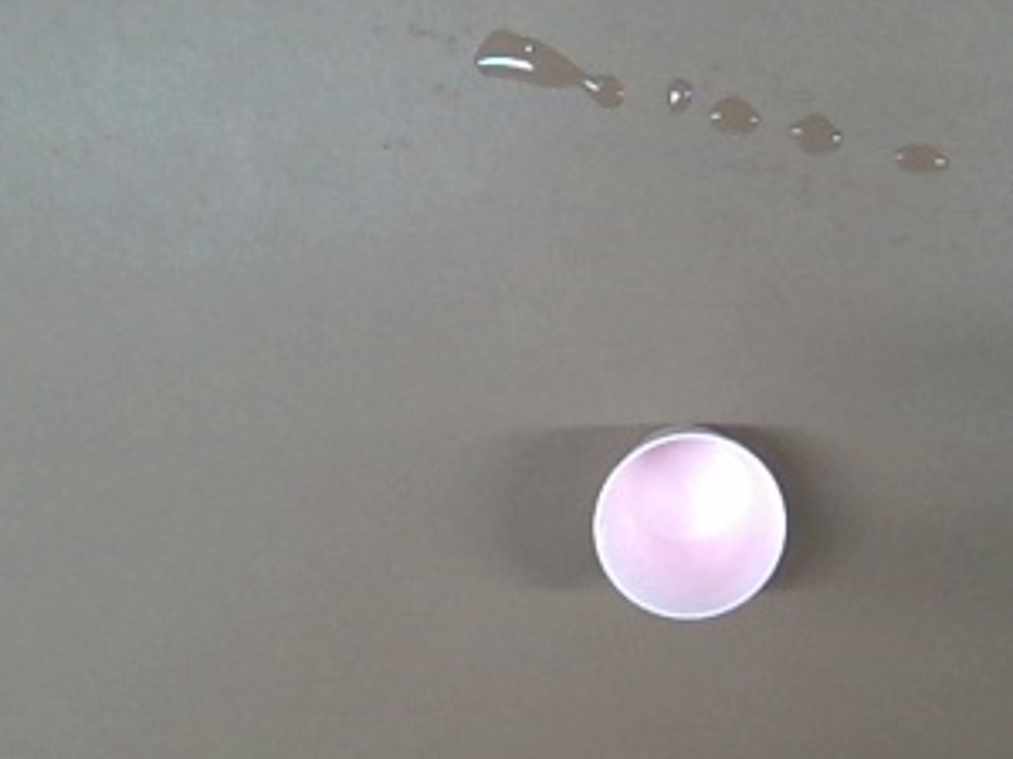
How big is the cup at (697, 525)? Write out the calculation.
Actual span ≈ 8.5 cm
Opposite edges: (591, 525), (787, 525)
Span in the image = 787 - 591 = 196 px
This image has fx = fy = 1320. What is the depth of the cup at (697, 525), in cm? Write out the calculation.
Distance from the camera = focal length × actual span / span in the image = 1320 × 8.5 / 196 = 57.2 cm
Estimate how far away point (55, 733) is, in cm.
64.8
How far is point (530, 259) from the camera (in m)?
0.591
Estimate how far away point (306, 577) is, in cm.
62.6
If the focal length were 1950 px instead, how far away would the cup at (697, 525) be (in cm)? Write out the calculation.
Distance from the camera = focal length × actual span / span in the image = 1950 × 8.5 / 196 = 84.6 cm
